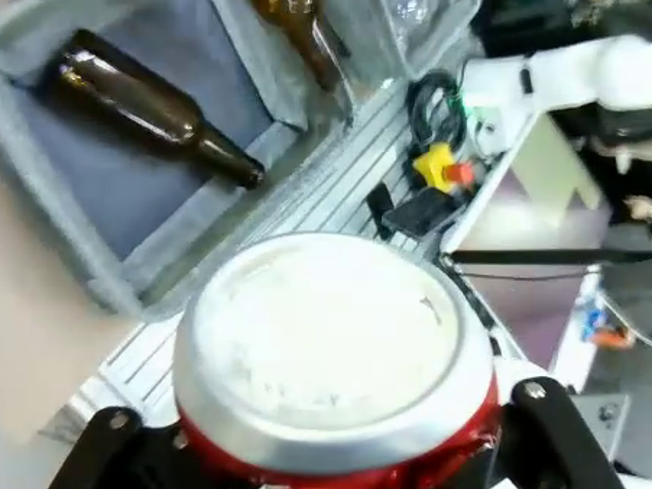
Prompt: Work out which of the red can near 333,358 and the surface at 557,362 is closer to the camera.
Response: The red can near 333,358 sits closer.

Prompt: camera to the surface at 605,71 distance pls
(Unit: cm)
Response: Its depth is about 80.4 cm.

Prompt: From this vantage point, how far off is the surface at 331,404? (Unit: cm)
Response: 8.4 cm.

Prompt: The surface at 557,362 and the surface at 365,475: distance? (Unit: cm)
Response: That's roughly 118.8 cm.

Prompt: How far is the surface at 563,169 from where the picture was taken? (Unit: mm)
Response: Estimated at 1212 mm.

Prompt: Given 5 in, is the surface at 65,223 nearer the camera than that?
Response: no

